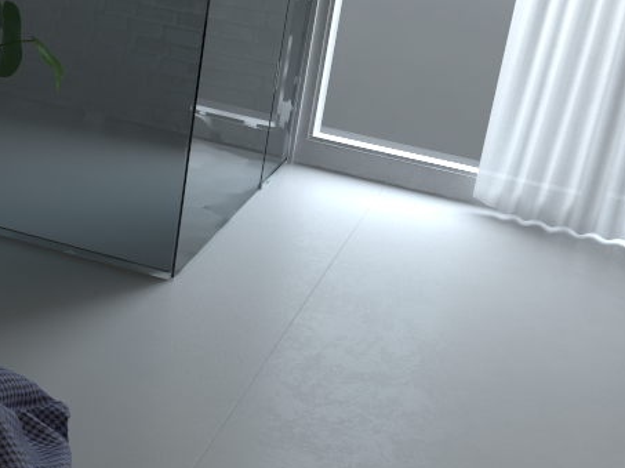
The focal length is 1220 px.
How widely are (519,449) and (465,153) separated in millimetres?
1690

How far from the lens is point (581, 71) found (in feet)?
13.1

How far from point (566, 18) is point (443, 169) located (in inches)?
26.0

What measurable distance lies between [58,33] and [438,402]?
135 cm

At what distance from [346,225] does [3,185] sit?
44.2 inches

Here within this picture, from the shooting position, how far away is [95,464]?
2.44 m

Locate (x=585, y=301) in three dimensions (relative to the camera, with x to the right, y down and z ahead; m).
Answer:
(0.79, 0.20, 3.64)

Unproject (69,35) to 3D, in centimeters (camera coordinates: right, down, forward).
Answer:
(-64, -52, 315)

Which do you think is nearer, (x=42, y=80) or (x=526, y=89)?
(x=42, y=80)

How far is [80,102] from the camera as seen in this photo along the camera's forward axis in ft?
10.5

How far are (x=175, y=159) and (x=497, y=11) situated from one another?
1443mm

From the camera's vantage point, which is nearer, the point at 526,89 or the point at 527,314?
the point at 527,314

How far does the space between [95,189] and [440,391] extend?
42.0 inches

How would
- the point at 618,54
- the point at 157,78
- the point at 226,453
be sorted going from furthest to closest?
the point at 618,54 > the point at 157,78 > the point at 226,453

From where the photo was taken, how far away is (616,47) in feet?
13.0

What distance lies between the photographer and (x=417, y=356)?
3132mm

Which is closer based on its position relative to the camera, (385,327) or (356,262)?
(385,327)

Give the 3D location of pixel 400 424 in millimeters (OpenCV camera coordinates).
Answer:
(198, 431, 2802)

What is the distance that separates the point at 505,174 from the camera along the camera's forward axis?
13.7 ft

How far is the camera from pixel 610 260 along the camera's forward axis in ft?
13.1

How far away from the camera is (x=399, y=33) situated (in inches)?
166

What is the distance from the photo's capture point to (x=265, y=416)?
2.73 m

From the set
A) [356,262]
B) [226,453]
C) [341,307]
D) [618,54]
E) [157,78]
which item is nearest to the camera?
[226,453]
